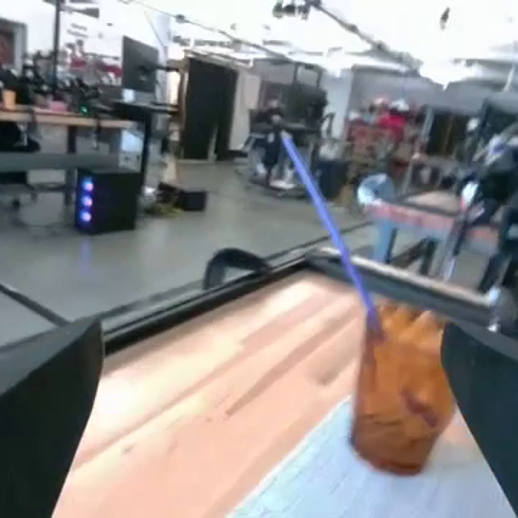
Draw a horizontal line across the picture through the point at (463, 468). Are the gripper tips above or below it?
above
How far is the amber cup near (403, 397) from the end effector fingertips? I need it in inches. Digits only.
10.9
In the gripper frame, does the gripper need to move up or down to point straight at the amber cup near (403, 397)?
down
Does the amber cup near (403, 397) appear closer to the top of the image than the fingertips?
no
